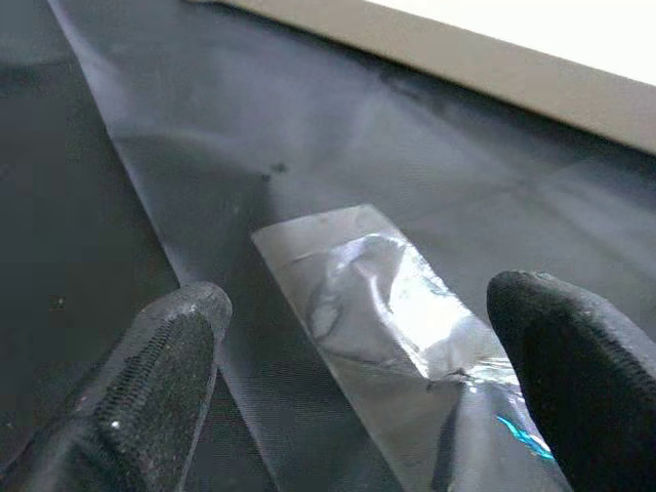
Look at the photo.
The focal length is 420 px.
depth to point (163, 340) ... 2.8 in
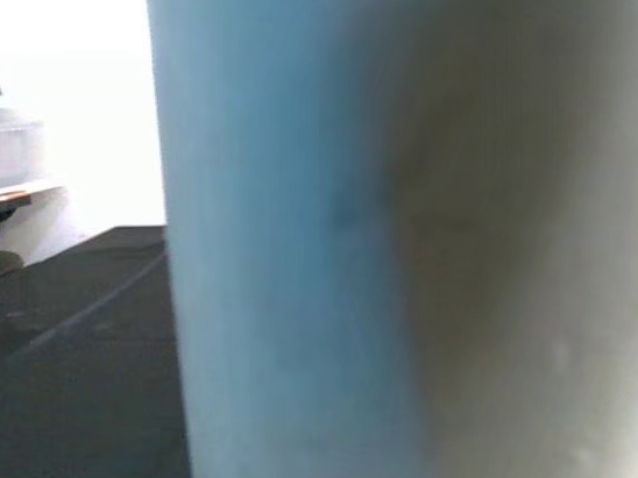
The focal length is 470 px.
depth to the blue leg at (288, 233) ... 2.8 in
